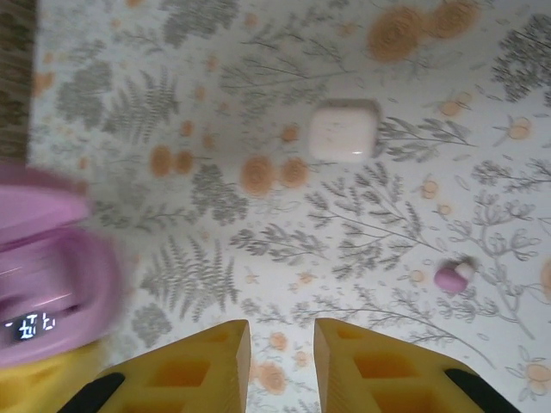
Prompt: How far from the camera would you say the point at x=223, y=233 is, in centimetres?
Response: Approx. 36.1 centimetres

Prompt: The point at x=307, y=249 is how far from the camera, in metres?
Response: Approx. 0.309 metres

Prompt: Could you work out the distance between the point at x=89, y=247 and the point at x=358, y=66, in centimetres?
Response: Approx. 25.9 centimetres

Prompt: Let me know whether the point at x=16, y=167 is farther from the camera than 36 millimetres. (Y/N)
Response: Y

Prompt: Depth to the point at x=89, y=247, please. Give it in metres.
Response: Approx. 0.105 metres

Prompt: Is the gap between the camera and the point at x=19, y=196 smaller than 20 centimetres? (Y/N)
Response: Y

